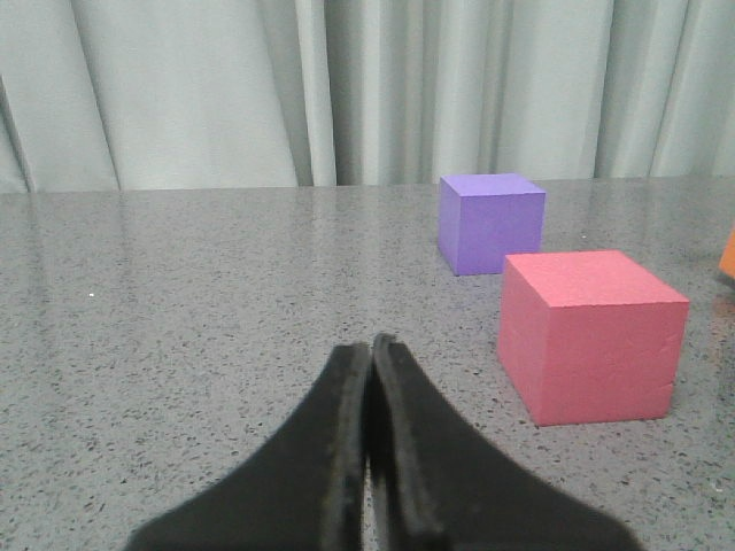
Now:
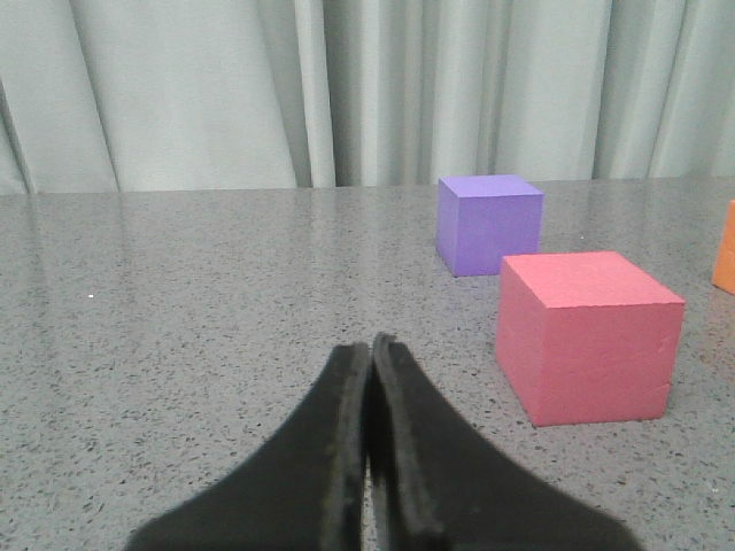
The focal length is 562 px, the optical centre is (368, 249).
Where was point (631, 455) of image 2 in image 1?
[634, 455]
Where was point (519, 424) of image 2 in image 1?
[522, 423]
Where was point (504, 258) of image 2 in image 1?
[507, 257]
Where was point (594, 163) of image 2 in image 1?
[595, 162]
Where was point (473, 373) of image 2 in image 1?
[475, 372]
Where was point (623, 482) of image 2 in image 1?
[626, 482]
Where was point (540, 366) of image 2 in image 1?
[543, 366]
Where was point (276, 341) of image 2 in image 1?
[277, 340]
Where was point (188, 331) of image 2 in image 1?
[189, 330]
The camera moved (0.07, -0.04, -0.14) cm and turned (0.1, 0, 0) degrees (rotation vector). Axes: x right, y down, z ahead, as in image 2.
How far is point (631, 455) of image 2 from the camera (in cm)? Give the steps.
Match in image 1: (634, 455)
Lens distortion: small
Corrected for the turn = (634, 455) rotated by (-0.1, 0, 0) degrees = (634, 456)
Disparity in x = 634 - 631 = 3 px, too small to triangulate
Estimated depth ≈ 23.4 cm
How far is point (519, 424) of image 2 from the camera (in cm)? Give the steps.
Match in image 1: (522, 423)
Lens distortion: small
Corrected for the turn = (522, 423) rotated by (-0.1, 0, 0) degrees = (522, 424)
Disparity in x = 522 - 519 = 3 px, too small to triangulate
Estimated depth ≈ 25.2 cm
